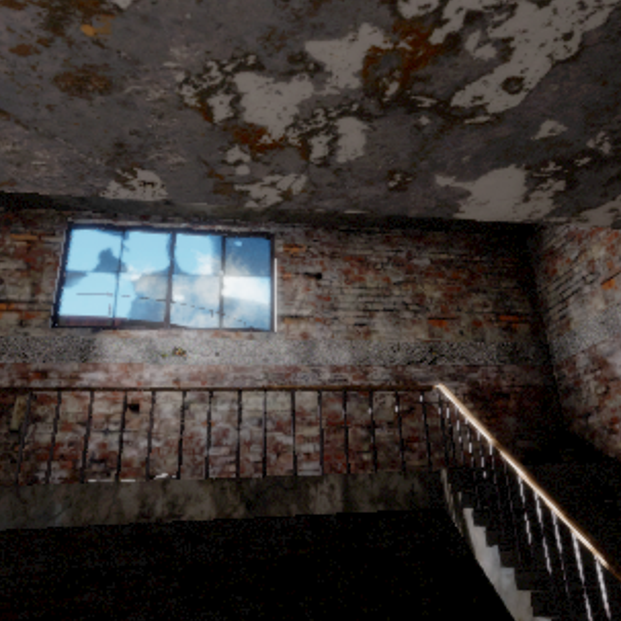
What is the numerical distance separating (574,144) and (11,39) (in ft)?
9.87

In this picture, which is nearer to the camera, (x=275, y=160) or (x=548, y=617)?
(x=275, y=160)

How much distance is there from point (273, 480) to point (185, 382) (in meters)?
2.16

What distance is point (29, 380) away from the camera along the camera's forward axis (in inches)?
299

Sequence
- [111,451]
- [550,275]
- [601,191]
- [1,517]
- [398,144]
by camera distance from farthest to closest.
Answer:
[550,275] > [111,451] > [1,517] > [601,191] > [398,144]

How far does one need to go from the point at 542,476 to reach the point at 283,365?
3.17 metres

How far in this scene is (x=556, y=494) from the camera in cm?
619

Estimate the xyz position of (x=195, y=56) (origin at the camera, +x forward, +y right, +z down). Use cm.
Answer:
(288, -52, -117)

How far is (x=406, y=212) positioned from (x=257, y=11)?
6.93 ft

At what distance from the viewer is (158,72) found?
2984mm

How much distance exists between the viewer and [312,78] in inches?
120

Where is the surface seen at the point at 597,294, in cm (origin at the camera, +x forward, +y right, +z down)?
(782, 348, -23)

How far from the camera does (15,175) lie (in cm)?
384

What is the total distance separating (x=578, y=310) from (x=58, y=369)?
6.22 m

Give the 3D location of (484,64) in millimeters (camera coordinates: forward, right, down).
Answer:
(2968, 846, -1191)

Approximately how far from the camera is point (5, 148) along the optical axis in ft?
11.7

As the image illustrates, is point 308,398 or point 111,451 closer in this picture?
point 111,451

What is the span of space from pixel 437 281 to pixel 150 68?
257 inches

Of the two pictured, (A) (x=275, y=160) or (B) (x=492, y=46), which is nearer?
(B) (x=492, y=46)

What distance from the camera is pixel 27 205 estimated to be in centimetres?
812

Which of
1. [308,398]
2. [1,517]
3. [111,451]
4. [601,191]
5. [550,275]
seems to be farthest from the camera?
[550,275]

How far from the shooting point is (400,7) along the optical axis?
260cm

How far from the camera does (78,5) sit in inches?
101
